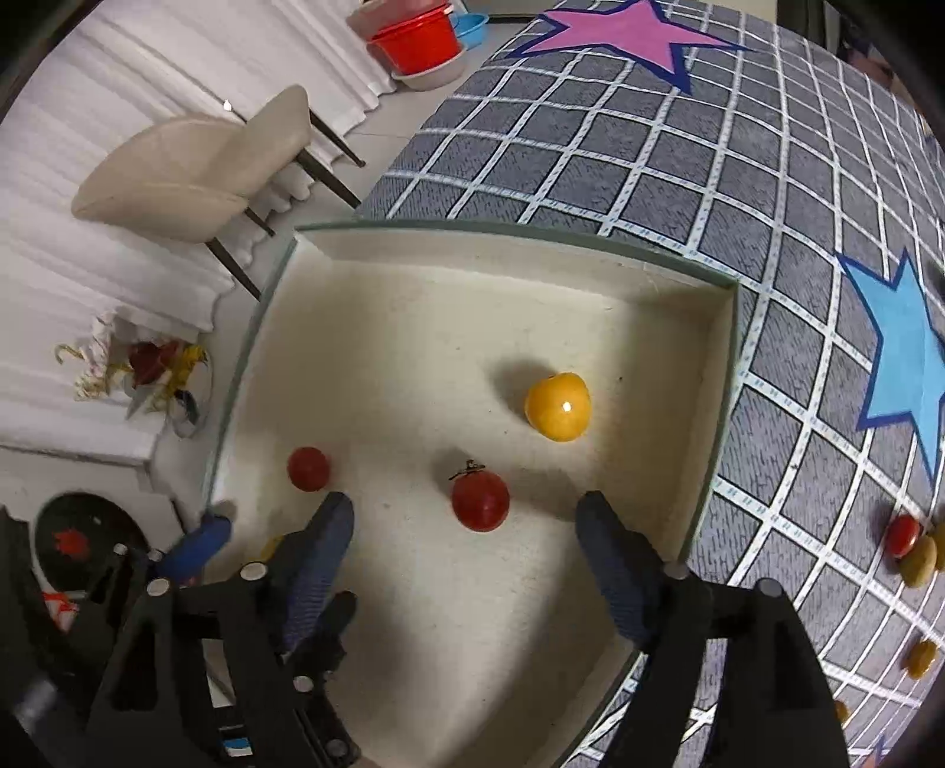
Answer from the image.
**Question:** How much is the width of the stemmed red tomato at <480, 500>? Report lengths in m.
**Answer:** 0.024 m

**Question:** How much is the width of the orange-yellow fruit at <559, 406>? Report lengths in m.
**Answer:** 0.023 m

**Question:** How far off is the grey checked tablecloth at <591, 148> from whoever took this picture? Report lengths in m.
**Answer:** 0.151 m

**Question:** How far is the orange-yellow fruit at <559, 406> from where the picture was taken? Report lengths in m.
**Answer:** 0.113 m

